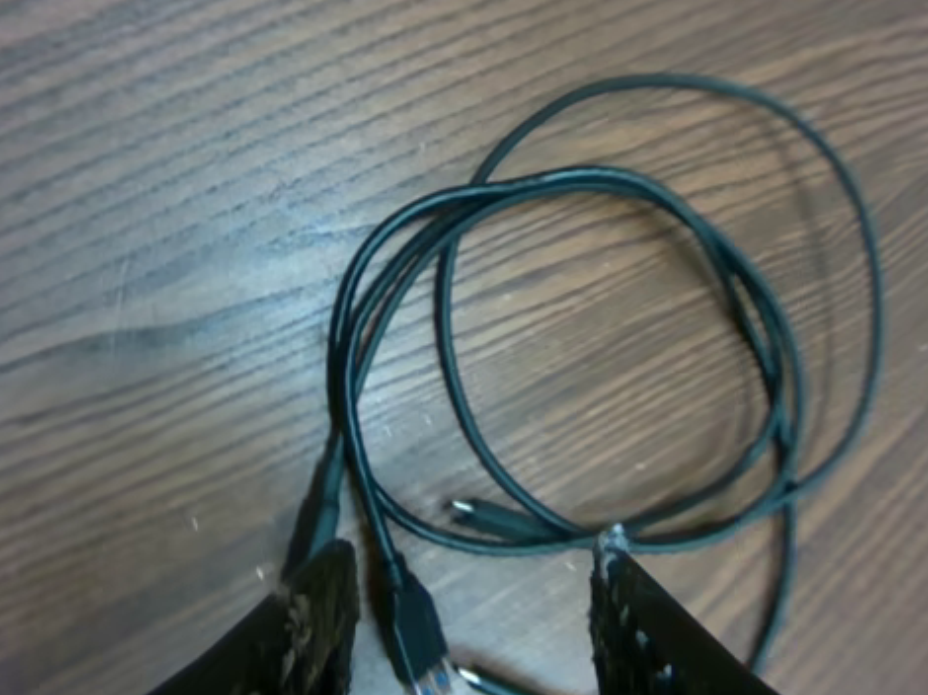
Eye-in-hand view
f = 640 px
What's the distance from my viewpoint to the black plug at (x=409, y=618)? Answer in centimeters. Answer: 18.5 centimeters
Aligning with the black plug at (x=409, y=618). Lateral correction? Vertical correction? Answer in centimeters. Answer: Left by 2.1 centimeters, down by 7.9 centimeters
